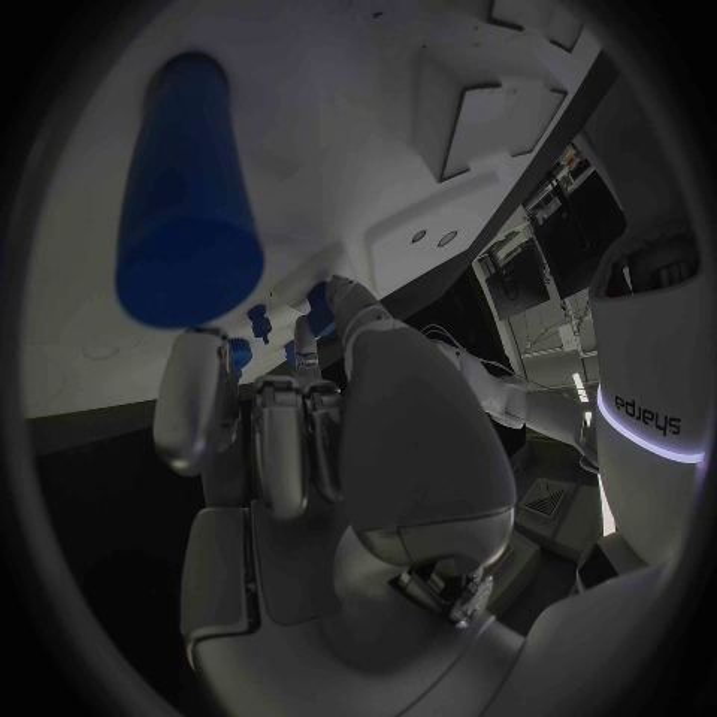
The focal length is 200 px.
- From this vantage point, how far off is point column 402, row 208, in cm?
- 11.3 centimeters.
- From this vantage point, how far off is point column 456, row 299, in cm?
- 128.8 centimeters.
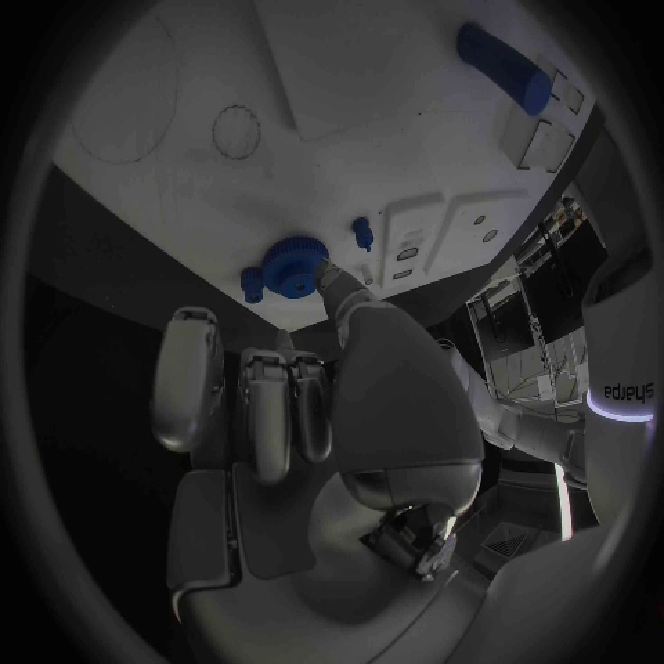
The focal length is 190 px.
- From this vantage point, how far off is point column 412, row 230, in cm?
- 14.6 centimeters.
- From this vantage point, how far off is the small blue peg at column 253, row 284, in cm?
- 14.6 centimeters.
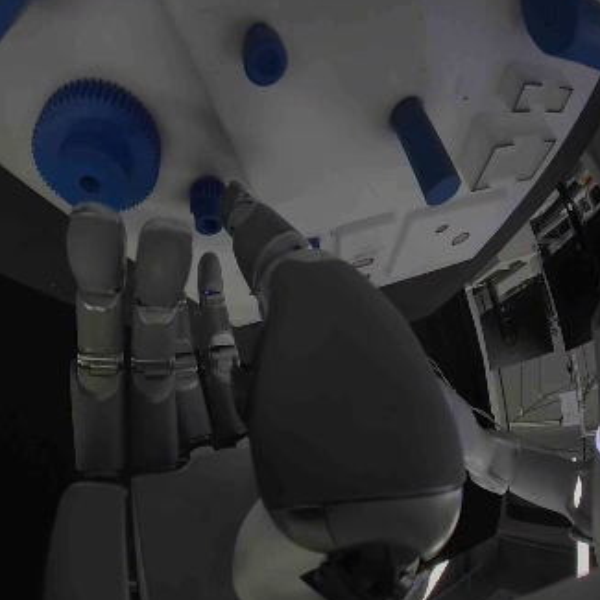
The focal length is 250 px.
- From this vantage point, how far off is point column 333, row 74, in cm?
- 8.1 centimeters.
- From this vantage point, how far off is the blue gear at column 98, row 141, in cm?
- 6.9 centimeters.
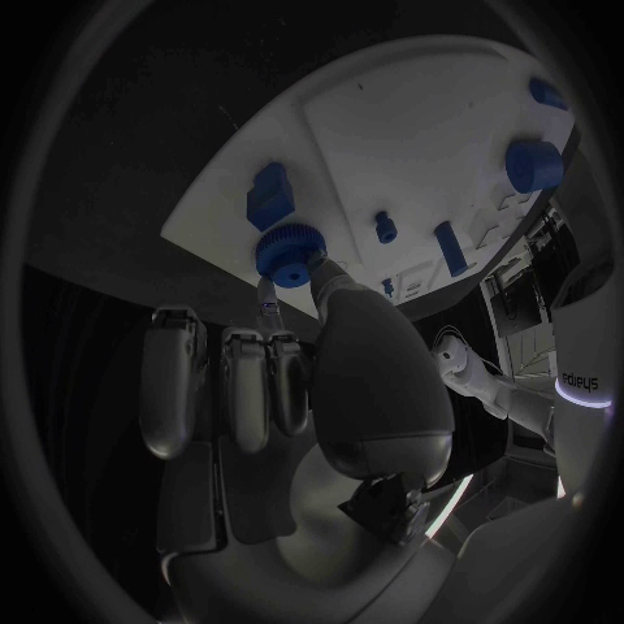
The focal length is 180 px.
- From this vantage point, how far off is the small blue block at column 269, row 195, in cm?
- 7.3 centimeters.
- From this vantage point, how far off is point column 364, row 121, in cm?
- 5.6 centimeters.
